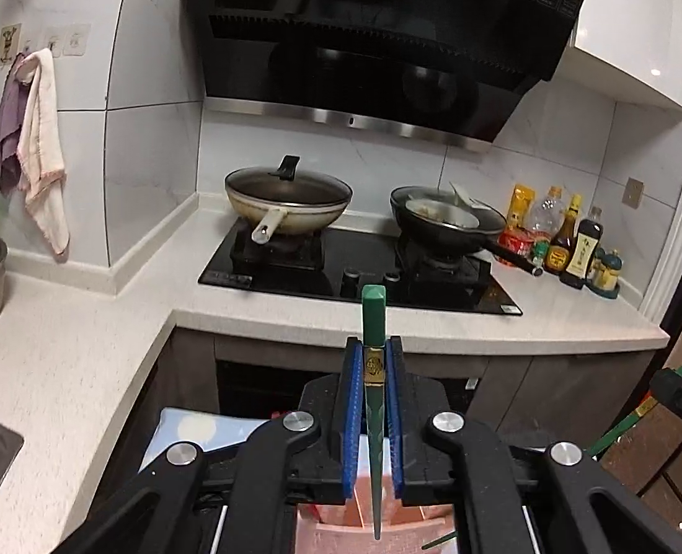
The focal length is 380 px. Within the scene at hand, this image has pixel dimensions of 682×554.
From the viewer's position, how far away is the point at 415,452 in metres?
0.073

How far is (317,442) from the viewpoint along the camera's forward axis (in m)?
0.079

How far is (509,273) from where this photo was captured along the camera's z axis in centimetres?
110.0

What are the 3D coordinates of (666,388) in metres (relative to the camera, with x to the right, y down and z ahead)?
(0.167, 0.064, 0.139)

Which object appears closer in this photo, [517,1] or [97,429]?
[97,429]

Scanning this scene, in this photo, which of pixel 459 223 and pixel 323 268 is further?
pixel 459 223

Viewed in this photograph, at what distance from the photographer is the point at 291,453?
73 millimetres

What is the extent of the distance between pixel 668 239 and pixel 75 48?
1551 mm

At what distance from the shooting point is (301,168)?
1164 mm

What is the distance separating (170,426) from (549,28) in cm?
108.8

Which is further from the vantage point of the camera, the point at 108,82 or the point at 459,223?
the point at 459,223

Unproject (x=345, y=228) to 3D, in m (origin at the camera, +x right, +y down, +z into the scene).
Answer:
(0.014, -0.157, 1.224)

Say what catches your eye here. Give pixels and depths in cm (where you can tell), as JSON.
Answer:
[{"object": "range hood", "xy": [372, 32], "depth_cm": 72.4}, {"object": "pink basket", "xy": [366, 545], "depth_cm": 31.0}, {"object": "green chopstick", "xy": [374, 341]}, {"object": "white L-shaped counter", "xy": [63, 341], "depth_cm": 52.1}]

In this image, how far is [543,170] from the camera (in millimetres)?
1186

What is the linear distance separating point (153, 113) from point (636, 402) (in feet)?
5.435

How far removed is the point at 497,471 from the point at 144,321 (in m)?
0.688

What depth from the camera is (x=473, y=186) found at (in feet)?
3.966

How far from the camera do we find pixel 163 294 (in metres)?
0.721
